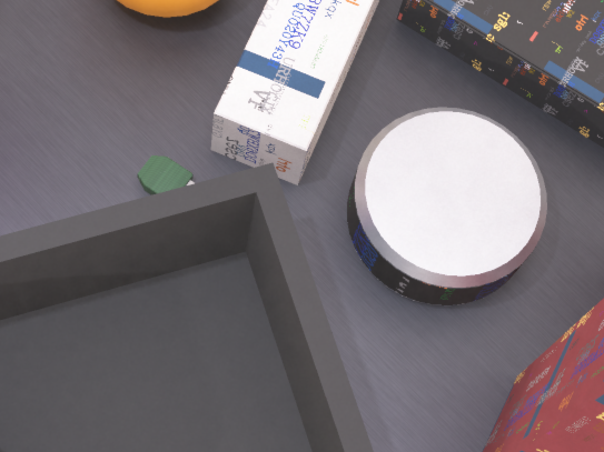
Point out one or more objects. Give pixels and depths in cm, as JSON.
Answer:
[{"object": "can", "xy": [445, 206], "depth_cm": 55.1}]

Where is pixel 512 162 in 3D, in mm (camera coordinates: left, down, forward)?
(-92, -28, 562)

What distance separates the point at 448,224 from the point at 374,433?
96mm

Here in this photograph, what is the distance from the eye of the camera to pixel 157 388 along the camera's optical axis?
544 millimetres

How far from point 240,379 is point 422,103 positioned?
0.528ft

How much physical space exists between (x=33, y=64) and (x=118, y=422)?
176mm

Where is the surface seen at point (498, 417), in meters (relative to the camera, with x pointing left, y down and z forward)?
(-0.085, 0.083, 0.554)

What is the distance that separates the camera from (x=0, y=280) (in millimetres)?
500

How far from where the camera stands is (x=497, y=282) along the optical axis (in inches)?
21.78

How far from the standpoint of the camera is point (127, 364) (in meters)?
0.55

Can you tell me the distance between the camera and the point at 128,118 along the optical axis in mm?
589

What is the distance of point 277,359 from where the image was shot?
553 millimetres

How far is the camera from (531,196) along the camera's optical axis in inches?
21.93

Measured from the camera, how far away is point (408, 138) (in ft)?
1.84
